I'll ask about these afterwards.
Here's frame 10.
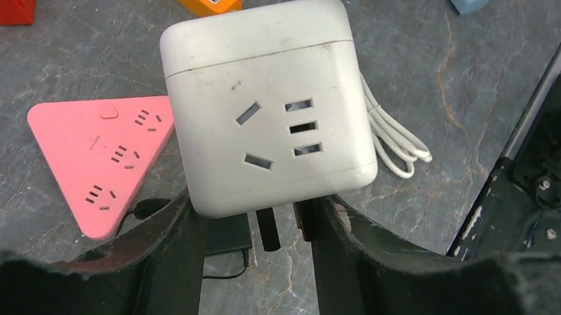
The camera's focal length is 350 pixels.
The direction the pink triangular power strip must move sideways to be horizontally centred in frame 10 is right.
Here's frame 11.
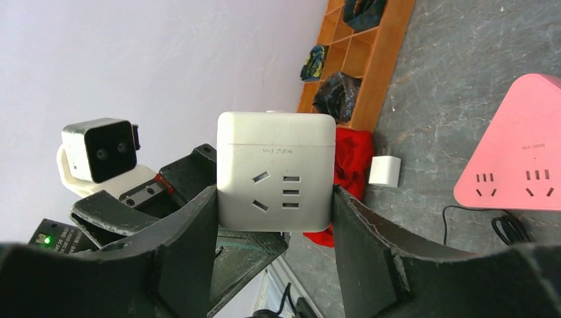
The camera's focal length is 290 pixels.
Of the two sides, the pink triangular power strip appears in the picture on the right.
